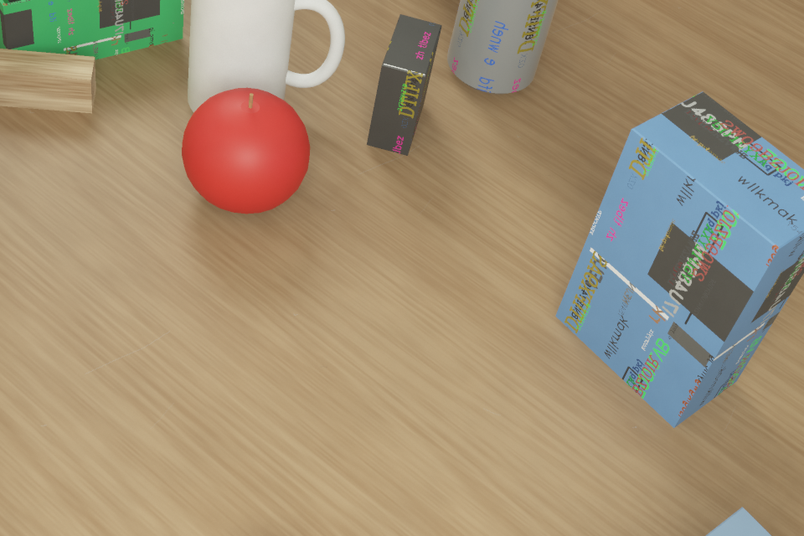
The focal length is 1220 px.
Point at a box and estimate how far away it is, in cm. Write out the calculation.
Position in the image: (688, 256)
Opposite edges: (601, 205), (777, 315)
Span in pixels = √((777 − 601)² + (315 − 205)²) = 208 px
True span ≈ 12.2 cm
Distance from the camera = focal length × true span ÷ span in pixels = 1220 × 12.2 ÷ 208 = 71.6 cm
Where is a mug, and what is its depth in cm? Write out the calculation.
Position in the image: (252, 46)
Opposite edges: (189, 56), (342, 56)
Span in pixels = 342 − 189 = 153 px
True span ≈ 10.4 cm
Distance from the camera = focal length × true span ÷ span in pixels = 1220 × 10.4 ÷ 153 = 82.9 cm
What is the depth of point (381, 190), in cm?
84.1
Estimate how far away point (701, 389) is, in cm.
72.2
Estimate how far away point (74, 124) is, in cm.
83.5
